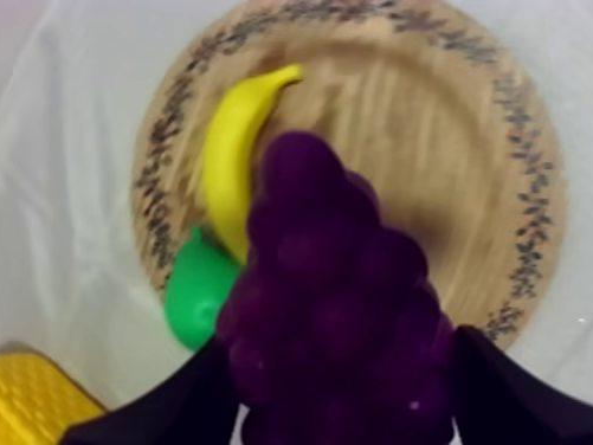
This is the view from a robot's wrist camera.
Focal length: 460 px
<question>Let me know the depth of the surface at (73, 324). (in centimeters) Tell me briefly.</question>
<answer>The surface at (73, 324) has a depth from the camera of 40.4cm.</answer>
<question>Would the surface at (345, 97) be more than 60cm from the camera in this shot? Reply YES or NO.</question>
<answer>NO</answer>
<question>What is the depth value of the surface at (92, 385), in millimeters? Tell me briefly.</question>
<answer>The camera is separated from the surface at (92, 385) by 406mm.</answer>
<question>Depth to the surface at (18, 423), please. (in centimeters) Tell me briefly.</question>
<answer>From the viewpoint of this photo, the surface at (18, 423) is 29.5cm away.</answer>
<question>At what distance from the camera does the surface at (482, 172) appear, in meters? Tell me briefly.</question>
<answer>The distance from the camera to the surface at (482, 172) is 0.300m.</answer>
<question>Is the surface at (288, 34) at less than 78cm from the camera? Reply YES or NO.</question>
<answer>YES</answer>
